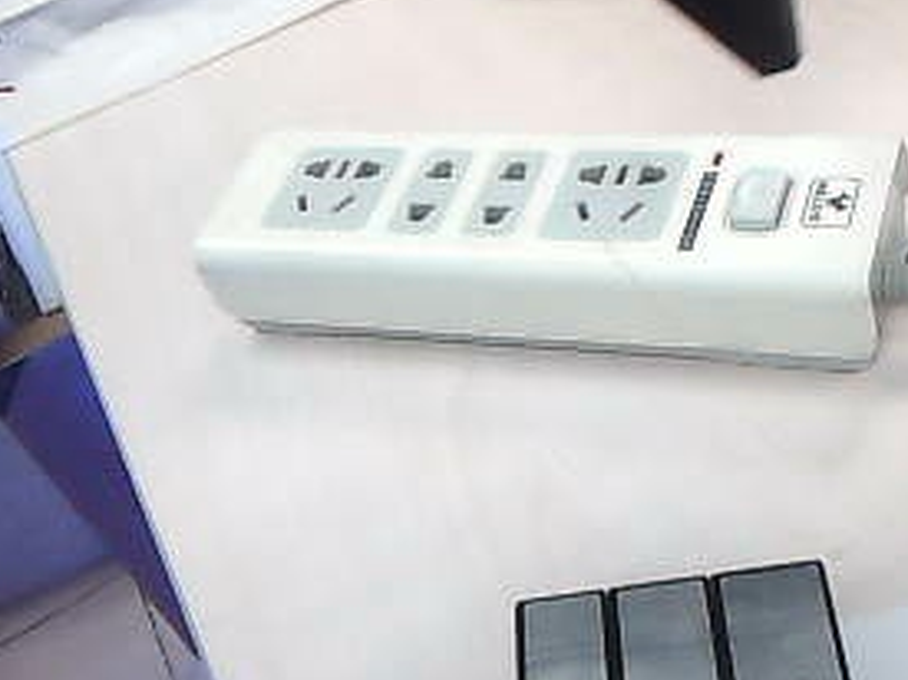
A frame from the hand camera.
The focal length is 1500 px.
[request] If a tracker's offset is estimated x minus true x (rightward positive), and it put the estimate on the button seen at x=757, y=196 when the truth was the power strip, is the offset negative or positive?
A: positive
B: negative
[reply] A
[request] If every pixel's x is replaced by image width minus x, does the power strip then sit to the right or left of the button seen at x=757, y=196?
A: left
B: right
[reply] B
